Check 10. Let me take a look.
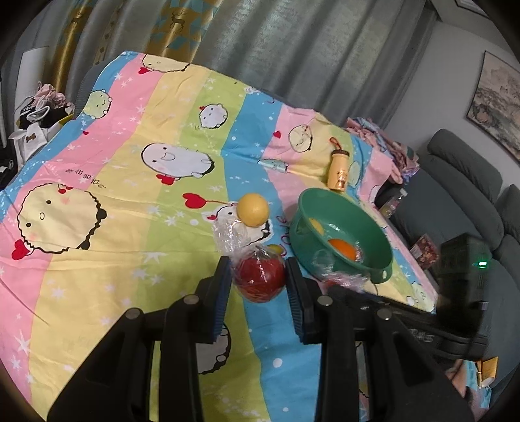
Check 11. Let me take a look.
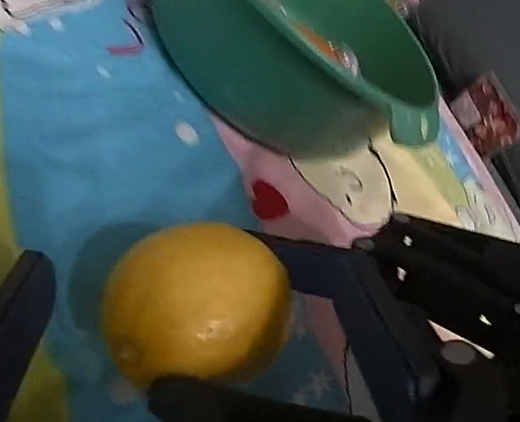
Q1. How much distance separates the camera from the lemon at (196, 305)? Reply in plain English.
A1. 122 mm from the camera.

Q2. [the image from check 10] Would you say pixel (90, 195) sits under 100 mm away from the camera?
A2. no

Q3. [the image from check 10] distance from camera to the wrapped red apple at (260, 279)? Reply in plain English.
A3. It's about 105 mm away.

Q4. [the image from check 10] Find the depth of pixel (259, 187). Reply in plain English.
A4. Depth: 447 mm.

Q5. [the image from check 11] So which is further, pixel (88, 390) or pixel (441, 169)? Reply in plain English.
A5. It's pixel (441, 169).

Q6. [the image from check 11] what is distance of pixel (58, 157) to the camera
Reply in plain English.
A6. Close to 170 mm.

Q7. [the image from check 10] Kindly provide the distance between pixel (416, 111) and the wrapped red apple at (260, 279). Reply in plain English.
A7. Roughly 1683 mm.

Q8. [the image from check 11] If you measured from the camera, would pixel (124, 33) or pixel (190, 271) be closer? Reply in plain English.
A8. Pixel (190, 271), it seems.

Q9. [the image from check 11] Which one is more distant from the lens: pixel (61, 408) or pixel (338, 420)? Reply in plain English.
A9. Pixel (61, 408) is further away.

